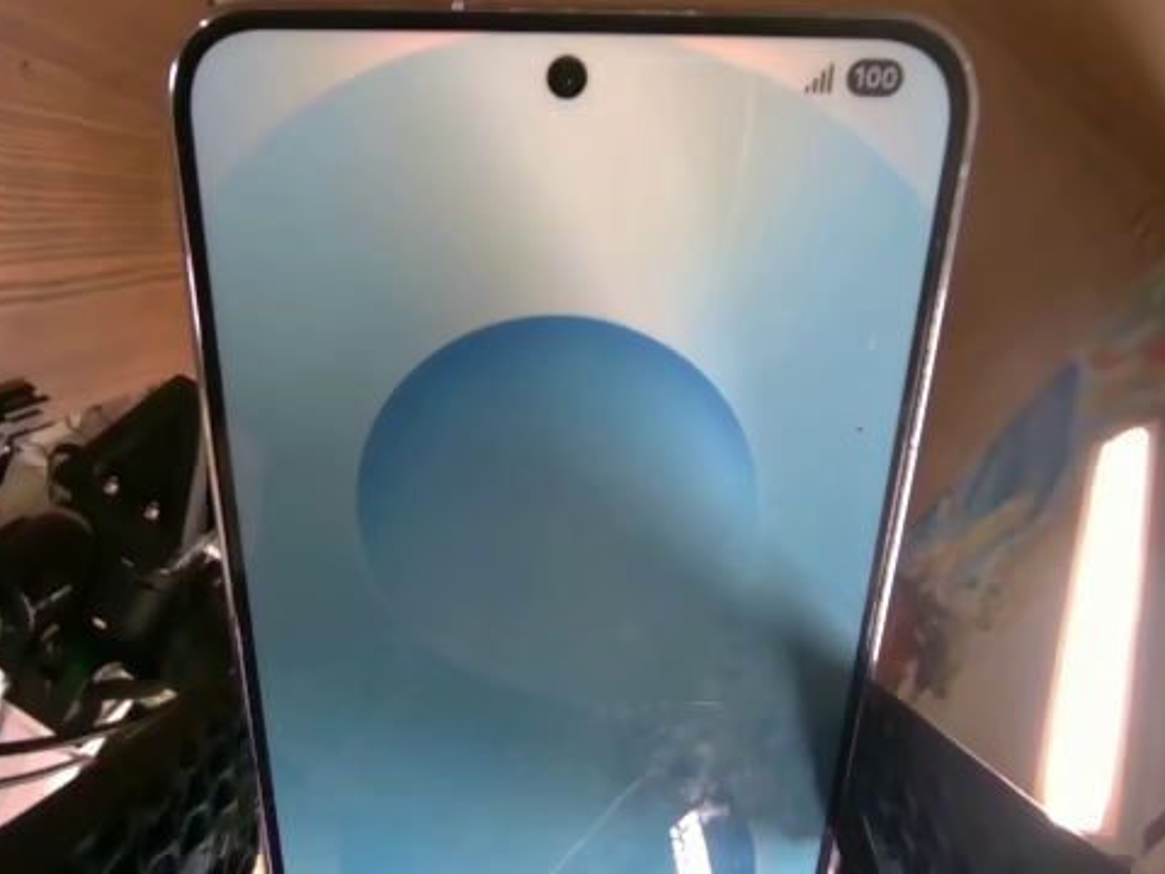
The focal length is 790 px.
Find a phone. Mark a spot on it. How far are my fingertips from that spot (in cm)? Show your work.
Where the fingertips would meet: at (542, 718), depth ≈ 9.5 cm
Phone: at (574, 229), depth ≈ 7.5 cm
Forward = object depth - fingertip depth = 7.5 - 9.5 = -2.0 cm
Right of the fingertips ≈ 0.3 cm
Down from the fingertips ≈ -5.4 cm
Total distance = sqrt(forward^2 + right^2 + down^2) = sqrt((-2.0)^2 + 0.3^2 + (-5.4)^2) = 5.8 cm
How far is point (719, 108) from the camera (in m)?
0.072
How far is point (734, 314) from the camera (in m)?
0.077
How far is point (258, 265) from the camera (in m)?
0.076
